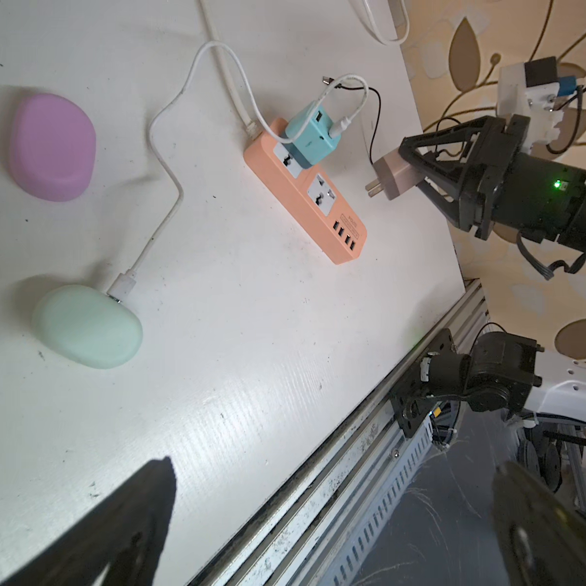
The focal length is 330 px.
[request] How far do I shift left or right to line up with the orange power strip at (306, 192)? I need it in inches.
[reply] left: 1 in
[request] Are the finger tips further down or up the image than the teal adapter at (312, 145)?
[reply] down
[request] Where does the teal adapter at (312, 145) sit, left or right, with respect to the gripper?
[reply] left
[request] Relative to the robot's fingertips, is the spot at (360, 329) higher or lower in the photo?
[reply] higher
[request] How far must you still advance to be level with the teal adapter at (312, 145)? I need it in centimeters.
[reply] approx. 27 cm
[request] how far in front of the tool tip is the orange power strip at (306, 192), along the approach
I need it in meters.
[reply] approx. 0.28 m
